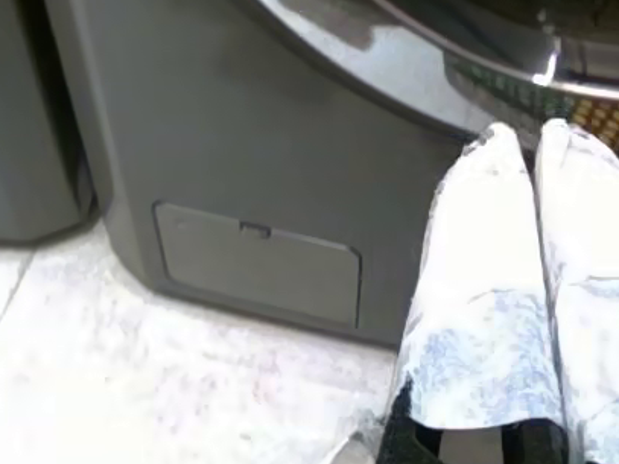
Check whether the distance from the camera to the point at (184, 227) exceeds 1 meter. no
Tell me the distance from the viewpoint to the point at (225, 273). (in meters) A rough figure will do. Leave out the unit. 0.82
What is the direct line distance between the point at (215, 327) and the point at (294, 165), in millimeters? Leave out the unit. 237
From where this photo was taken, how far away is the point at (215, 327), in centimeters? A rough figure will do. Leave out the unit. 87
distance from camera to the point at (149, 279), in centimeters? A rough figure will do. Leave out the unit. 86
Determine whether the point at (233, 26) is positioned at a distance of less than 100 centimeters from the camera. yes
